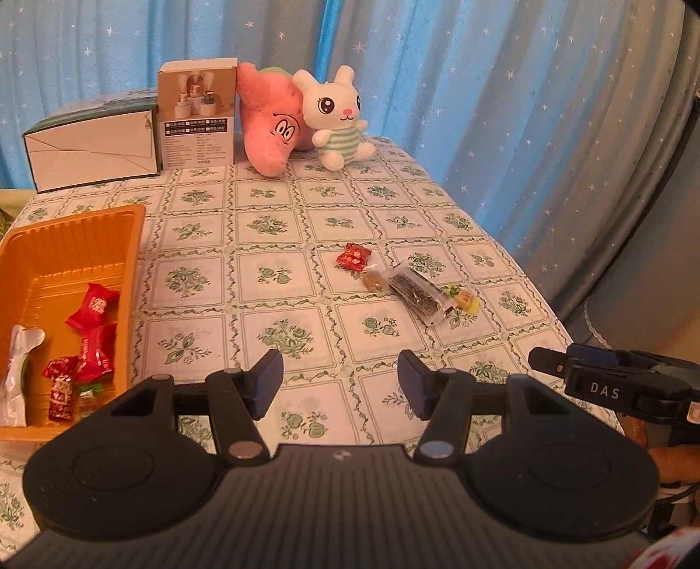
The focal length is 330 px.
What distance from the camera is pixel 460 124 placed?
80.2 centimetres

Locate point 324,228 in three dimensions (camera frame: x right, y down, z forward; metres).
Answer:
(-0.023, -0.065, 0.443)

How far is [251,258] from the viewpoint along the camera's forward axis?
1.261 feet

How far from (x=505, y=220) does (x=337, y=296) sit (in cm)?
94.7

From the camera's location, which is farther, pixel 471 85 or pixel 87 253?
pixel 471 85

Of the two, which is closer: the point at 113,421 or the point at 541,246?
the point at 113,421

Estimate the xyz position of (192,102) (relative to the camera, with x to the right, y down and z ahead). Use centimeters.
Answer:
(-24.4, -28.5, 44.0)

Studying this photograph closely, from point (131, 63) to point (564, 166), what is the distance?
4.445ft

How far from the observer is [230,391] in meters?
0.085

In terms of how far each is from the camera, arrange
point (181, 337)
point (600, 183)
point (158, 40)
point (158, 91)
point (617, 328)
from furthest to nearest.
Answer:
point (617, 328) > point (600, 183) > point (158, 40) > point (158, 91) > point (181, 337)

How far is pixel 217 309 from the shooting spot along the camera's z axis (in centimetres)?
32.4

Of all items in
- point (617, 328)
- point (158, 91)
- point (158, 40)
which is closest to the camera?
point (158, 91)

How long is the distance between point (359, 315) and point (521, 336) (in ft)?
0.697

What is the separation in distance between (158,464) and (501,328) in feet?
1.315

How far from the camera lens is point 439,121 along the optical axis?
31.28 inches

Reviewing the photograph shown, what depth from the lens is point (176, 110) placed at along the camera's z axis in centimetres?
44.0

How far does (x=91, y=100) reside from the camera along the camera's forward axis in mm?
449

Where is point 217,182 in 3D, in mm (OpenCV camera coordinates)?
(-203, -153, 493)

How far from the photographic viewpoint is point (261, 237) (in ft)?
1.336

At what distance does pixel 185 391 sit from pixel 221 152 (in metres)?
0.534

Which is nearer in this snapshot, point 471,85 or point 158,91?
point 158,91

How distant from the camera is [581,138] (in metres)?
0.786

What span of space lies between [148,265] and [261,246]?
0.146m
